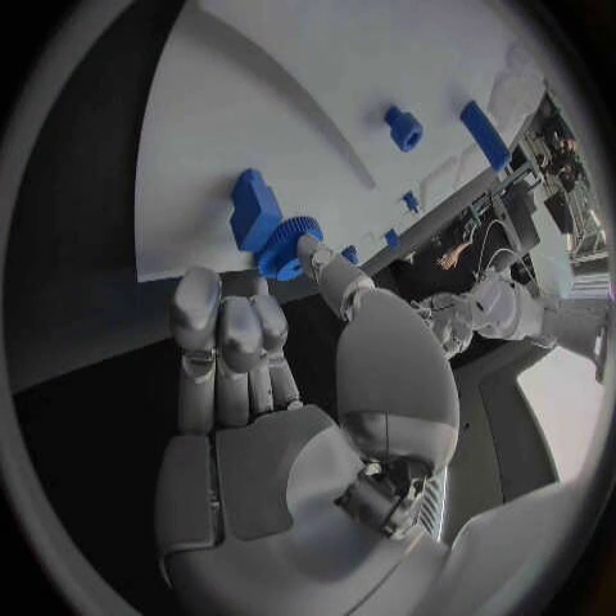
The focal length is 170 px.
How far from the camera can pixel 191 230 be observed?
0.081m

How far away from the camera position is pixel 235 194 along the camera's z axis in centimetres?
7.1

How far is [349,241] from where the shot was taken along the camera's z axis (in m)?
0.219

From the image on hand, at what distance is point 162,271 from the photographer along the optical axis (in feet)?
0.293

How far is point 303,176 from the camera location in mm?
88

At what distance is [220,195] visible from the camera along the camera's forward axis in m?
0.073

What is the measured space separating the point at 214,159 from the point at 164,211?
32 mm

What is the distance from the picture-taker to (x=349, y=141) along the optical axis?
0.064 metres

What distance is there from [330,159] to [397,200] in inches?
5.24

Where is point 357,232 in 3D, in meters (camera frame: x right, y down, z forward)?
(0.068, -0.075, 0.203)

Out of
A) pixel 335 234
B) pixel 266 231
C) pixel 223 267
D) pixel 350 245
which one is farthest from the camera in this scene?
pixel 350 245

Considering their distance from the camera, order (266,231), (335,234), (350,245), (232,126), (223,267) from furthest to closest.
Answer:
(350,245) > (335,234) > (223,267) > (266,231) > (232,126)

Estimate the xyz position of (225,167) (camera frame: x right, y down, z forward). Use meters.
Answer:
(-0.034, -0.050, 0.062)

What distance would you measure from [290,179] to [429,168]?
0.492 feet

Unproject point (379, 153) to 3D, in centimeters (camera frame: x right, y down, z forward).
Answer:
(4.4, -7.2, 7.9)

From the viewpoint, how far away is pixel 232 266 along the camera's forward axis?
0.134 metres

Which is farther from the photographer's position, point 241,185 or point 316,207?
point 316,207

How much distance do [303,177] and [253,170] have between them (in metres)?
0.032

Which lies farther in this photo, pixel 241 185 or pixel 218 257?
pixel 218 257

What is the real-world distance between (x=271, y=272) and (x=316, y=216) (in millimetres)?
52

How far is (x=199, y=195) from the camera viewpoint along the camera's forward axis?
0.218 feet

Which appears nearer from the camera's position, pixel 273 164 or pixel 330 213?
pixel 273 164
